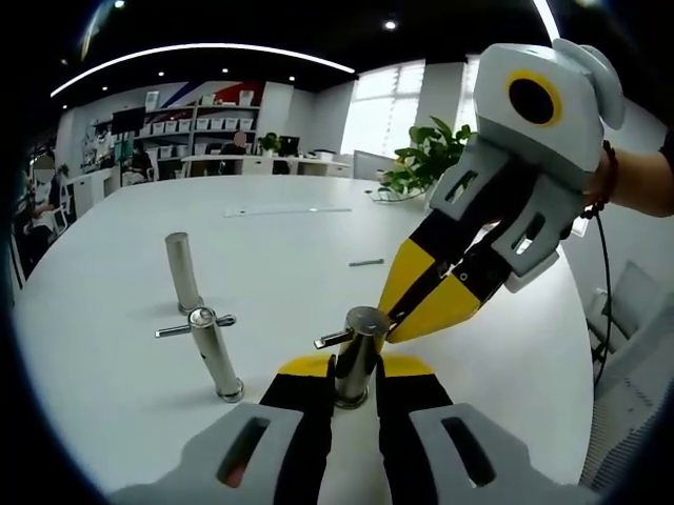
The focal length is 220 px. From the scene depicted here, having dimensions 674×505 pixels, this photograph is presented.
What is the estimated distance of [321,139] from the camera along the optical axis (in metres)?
4.79

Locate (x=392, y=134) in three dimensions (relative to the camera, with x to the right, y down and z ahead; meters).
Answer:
(0.678, -1.992, 3.199)

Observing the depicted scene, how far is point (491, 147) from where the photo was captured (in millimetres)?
101

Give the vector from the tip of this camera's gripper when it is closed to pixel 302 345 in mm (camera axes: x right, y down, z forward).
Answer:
(-38, 6, 34)

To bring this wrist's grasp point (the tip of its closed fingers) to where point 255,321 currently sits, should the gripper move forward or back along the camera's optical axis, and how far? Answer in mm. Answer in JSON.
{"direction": "forward", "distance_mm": 45}

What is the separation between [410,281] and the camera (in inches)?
4.15

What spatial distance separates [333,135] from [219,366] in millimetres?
5174

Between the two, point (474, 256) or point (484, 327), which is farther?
point (484, 327)

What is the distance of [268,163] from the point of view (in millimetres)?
2532

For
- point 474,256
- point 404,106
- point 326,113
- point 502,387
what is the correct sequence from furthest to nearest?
point 326,113 > point 404,106 > point 502,387 > point 474,256

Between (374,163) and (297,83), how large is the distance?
476.0 cm

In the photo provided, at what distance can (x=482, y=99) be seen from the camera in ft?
0.26

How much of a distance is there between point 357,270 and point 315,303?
0.08 meters

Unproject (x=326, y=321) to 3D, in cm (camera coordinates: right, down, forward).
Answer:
(-2.0, 5.4, 17.9)

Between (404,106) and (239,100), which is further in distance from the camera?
(239,100)

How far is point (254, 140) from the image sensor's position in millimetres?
4255

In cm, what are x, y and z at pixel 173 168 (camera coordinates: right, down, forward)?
(-382.5, -189.0, 338.7)

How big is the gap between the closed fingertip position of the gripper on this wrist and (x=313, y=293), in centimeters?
10.6

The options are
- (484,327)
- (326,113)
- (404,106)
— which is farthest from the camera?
(326,113)

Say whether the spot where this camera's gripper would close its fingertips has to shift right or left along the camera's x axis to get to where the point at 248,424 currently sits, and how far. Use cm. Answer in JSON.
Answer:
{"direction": "left", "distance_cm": 3.4}

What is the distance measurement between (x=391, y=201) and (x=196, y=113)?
5.13 metres

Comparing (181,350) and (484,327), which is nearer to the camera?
(181,350)

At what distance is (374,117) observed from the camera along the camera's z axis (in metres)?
3.46

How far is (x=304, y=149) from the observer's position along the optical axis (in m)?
5.20

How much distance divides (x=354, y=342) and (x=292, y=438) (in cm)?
5.3

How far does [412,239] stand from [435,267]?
0.02m

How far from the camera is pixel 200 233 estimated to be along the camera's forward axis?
280mm
